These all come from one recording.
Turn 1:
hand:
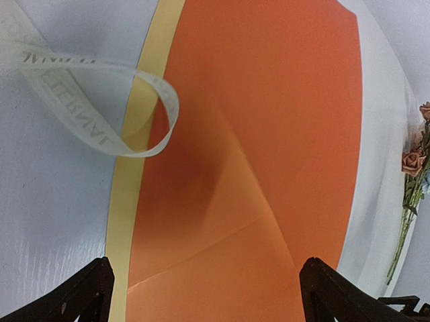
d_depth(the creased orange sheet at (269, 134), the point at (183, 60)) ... 0.036 metres
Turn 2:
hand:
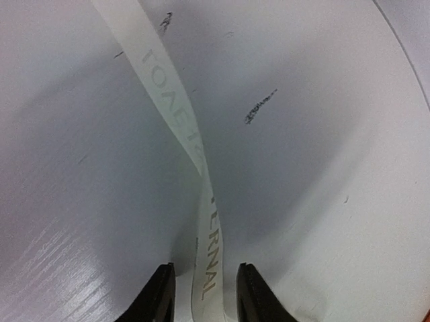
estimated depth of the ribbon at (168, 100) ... 0.098 metres
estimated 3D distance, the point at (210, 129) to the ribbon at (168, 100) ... 0.023 metres
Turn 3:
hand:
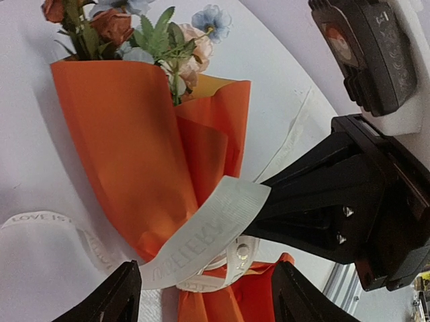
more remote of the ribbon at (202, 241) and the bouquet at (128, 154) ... the bouquet
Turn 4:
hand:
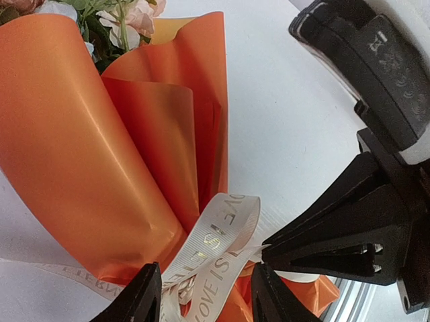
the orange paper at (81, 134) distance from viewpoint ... 0.087 metres
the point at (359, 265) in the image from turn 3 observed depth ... 0.100 metres
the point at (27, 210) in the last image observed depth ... 0.134 metres
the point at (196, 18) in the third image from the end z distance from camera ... 0.102 metres
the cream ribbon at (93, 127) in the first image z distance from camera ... 0.123 metres
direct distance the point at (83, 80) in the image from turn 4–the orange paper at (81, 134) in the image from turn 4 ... 0.023 metres
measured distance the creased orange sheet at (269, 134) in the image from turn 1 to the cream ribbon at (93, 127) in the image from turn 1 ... 0.133 metres
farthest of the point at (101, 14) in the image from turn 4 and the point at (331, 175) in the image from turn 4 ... the point at (331, 175) in the image from turn 4
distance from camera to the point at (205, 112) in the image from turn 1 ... 0.157 metres
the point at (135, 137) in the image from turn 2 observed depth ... 0.096 metres
